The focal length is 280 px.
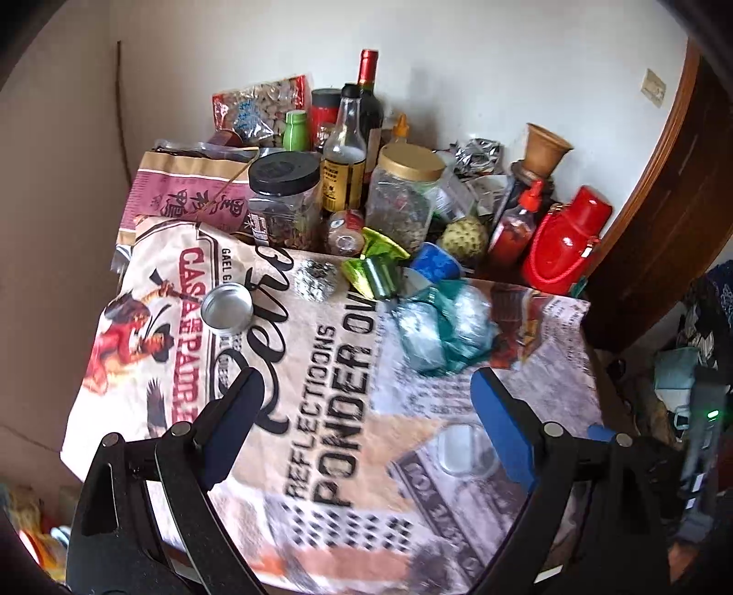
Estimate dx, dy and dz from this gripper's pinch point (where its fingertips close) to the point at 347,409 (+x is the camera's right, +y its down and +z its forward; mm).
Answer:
(-20, 89, 154)

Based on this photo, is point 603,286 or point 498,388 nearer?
point 498,388

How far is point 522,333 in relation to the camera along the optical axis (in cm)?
36.8

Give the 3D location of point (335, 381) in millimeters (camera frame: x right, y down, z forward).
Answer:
(-36, 97, 303)

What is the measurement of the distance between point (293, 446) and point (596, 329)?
74.39 inches

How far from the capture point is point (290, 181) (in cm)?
29.1

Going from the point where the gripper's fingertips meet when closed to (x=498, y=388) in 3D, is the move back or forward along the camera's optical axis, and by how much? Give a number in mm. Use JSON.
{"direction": "back", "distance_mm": 36}

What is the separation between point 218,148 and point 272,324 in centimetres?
33.1

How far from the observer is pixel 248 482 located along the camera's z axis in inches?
8.71

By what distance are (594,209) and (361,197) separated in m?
0.363

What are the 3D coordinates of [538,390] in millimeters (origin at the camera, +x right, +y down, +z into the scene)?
(231, 128, 313)

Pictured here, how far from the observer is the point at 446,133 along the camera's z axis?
0.543 m

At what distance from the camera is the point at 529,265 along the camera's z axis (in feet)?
1.276

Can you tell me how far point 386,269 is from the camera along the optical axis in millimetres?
353

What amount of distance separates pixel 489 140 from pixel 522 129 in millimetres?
94

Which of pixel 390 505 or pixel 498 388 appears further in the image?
pixel 390 505

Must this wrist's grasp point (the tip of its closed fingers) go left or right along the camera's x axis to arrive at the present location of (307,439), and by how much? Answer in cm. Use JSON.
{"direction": "left", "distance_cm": 6.2}

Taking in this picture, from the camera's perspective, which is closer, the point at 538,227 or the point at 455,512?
the point at 455,512

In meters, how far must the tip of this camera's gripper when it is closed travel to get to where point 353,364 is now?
0.194

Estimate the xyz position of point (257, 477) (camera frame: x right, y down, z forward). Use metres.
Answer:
(-0.111, 0.185, 0.226)

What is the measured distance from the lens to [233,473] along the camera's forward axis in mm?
224

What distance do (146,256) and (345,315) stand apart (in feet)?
1.008

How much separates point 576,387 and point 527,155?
36.6 cm

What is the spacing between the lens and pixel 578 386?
31.7 centimetres

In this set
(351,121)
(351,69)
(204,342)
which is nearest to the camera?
(204,342)

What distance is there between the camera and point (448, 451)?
262 mm

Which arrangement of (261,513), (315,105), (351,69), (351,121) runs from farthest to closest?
(351,69) → (315,105) → (351,121) → (261,513)
